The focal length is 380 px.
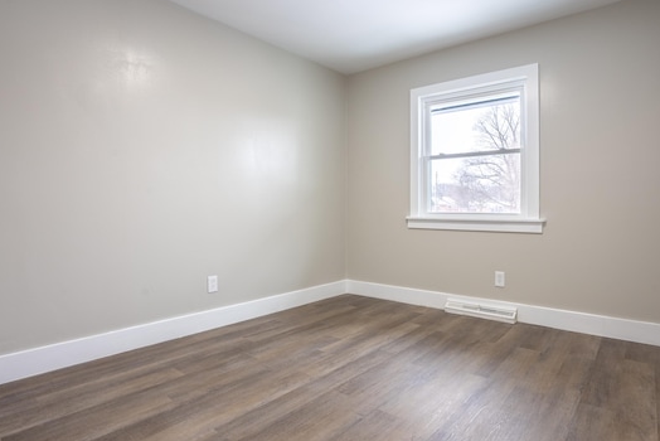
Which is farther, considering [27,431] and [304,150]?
[304,150]

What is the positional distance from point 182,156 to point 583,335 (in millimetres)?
3256

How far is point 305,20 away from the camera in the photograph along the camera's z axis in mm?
3014

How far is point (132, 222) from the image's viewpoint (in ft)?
8.54

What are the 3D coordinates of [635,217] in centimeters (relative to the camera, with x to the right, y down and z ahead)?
(215, -2, 253)

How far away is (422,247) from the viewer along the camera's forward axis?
365 cm

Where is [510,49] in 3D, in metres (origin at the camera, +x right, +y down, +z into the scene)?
(1.51, -1.42, 3.08)

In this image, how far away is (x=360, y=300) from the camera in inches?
154

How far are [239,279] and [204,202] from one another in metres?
0.72

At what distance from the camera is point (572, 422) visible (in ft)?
5.18

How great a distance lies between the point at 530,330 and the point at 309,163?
8.21 feet

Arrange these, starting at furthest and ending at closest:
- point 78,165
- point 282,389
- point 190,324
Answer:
1. point 190,324
2. point 78,165
3. point 282,389

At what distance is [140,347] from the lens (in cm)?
261

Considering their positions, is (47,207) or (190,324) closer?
(47,207)

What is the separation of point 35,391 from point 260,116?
245 cm

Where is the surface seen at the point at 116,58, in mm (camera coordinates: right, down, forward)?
(-1370, -1041, 2520)

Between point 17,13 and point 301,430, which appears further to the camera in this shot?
point 17,13

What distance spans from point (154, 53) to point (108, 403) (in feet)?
7.29

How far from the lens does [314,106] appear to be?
390cm

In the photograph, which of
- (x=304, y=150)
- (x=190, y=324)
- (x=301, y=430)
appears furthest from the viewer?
(x=304, y=150)

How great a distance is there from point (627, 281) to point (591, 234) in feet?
1.30

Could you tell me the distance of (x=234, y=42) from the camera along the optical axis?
3182 mm

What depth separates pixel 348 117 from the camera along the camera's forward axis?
13.9 feet
